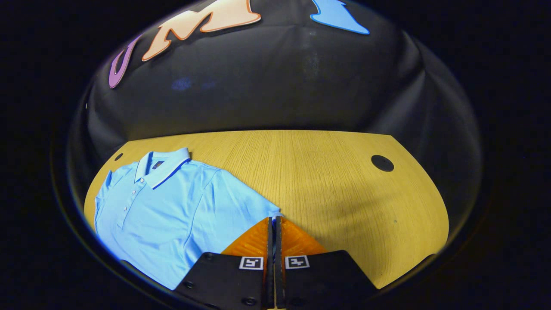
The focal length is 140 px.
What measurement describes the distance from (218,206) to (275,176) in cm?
10.4

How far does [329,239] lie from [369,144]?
292 mm

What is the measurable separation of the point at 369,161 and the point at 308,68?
0.269 meters

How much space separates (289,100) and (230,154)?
0.200 m

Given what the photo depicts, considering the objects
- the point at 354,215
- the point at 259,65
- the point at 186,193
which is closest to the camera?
the point at 354,215

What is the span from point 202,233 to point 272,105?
328 millimetres

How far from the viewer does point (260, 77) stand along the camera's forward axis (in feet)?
0.866

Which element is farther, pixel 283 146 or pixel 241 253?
pixel 283 146

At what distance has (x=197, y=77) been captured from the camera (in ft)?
0.805

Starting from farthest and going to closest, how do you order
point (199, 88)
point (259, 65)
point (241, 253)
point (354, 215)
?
point (199, 88) → point (259, 65) → point (354, 215) → point (241, 253)

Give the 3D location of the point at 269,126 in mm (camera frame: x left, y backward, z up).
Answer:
(16, -363, 99)

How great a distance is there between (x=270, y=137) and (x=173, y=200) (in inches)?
10.29

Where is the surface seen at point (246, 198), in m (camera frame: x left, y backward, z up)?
(0.042, -0.186, -0.064)

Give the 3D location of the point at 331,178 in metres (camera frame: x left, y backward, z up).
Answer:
(-0.093, -0.215, -0.037)

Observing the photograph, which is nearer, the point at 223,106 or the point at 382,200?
the point at 382,200

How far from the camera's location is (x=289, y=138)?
12.76 inches

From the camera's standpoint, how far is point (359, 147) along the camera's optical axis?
0.287 m

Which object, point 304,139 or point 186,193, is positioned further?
point 304,139

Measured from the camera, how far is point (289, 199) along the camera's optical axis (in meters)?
0.186

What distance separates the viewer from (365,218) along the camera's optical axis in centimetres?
14.6

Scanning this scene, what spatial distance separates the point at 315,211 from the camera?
0.548 feet

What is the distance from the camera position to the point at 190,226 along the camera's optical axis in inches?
5.63

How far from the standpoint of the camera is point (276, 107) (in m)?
0.321
